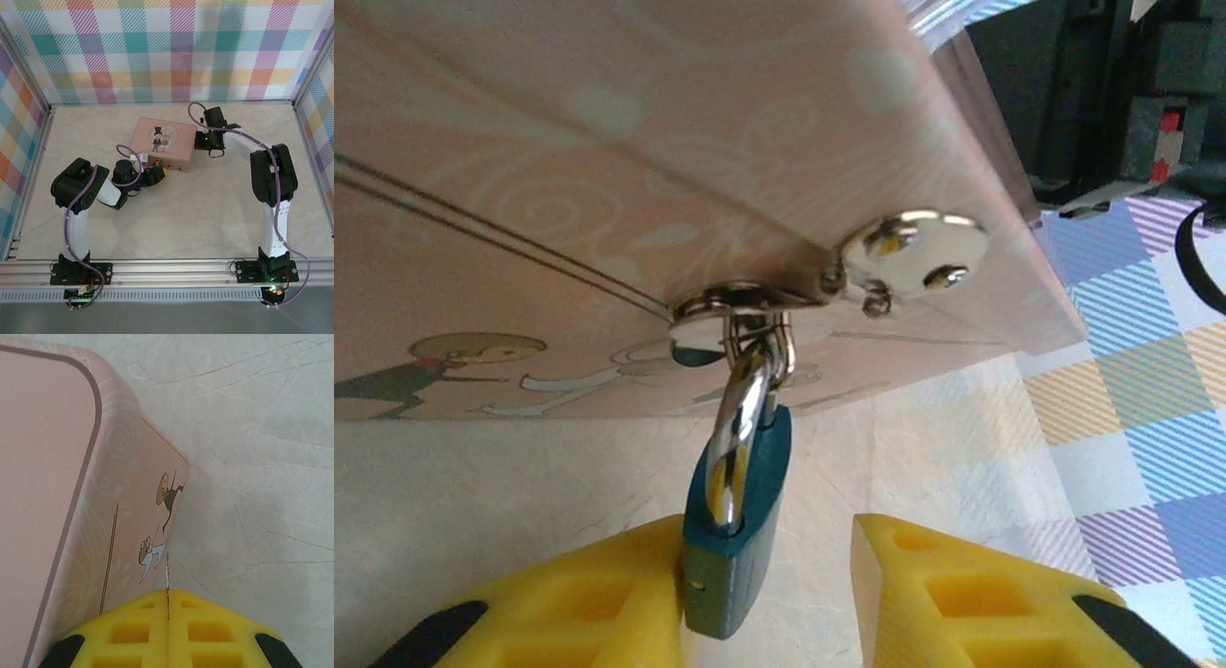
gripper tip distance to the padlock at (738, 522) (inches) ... 1
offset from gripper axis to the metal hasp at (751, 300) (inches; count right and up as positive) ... 0, 2
